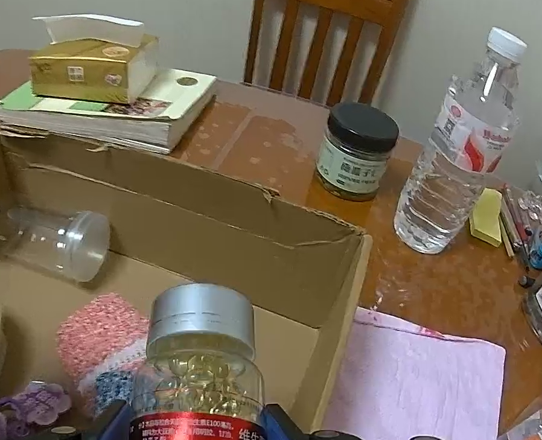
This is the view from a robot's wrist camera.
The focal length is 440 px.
Give me the direct distance from the dark-lidded jar at (x=358, y=151) to the tissue box at (x=98, y=70). Use centimeters. -> 28.9 cm
Which lies at the greater depth: the open cardboard box at (x=189, y=215) or the surface at (x=445, y=123)? -> The surface at (x=445, y=123)
Checking: how far is the surface at (x=536, y=165) from my camera right now (centimeters)? -> 106.4 cm
What distance separates the open cardboard box at (x=189, y=215) from the surface at (x=487, y=174) (centimeters)? -> 25.5 cm
depth check: the surface at (x=195, y=143) vs the dark-lidded jar at (x=358, y=151), which is farther -> The surface at (x=195, y=143)
At what distance from the camera does the tissue box at (x=98, y=70) appear (centimeters)? -> 45.8 cm
Estimate the camera's range to the surface at (x=487, y=174). Use centimeters. -> 36.3 cm
